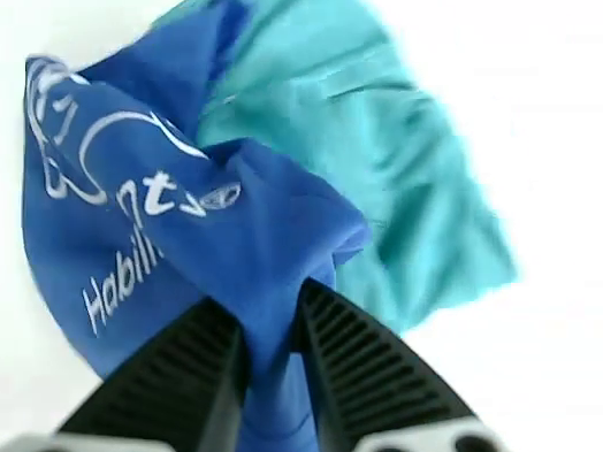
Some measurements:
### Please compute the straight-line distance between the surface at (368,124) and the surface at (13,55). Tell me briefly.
Estimated: 8.1 in.

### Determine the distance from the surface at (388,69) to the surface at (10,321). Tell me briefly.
roughly 10.2 in

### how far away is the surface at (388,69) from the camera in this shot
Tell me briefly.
About 10.4 in.

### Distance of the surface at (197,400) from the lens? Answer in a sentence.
The surface at (197,400) sits about 3.5 in away.

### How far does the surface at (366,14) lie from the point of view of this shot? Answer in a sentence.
It's roughly 10.5 in from the lens.

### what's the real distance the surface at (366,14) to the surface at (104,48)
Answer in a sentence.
It comes to 5.7 in.

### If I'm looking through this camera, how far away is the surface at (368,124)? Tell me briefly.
Roughly 10.4 in from the viewpoint.

